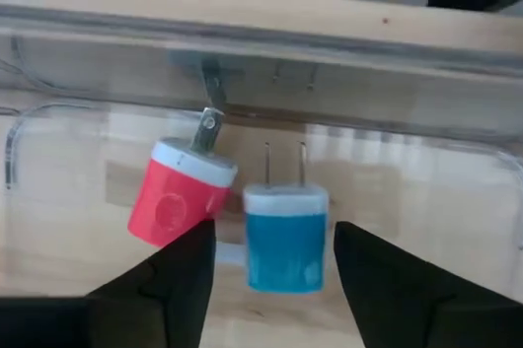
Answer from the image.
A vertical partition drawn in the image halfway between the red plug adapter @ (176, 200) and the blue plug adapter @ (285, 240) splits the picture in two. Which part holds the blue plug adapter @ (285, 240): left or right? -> right
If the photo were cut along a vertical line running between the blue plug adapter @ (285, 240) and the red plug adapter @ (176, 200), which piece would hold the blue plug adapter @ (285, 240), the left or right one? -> right
